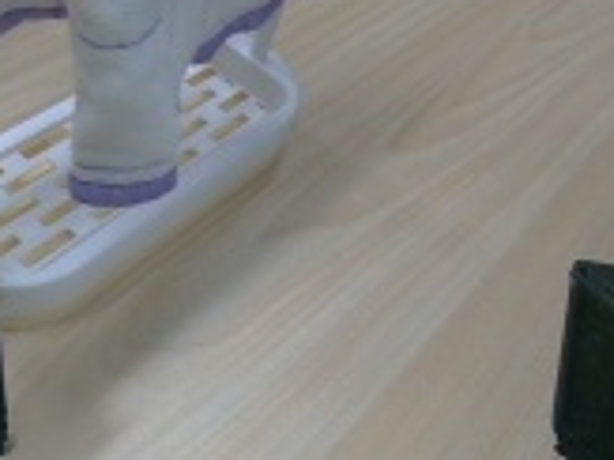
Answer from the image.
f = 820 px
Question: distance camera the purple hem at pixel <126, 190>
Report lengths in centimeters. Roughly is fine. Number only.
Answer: 20

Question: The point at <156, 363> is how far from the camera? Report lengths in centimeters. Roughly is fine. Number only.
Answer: 26

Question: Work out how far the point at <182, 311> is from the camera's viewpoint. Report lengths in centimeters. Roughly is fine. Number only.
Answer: 27

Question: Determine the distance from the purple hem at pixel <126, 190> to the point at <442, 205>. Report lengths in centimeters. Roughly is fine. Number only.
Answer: 18

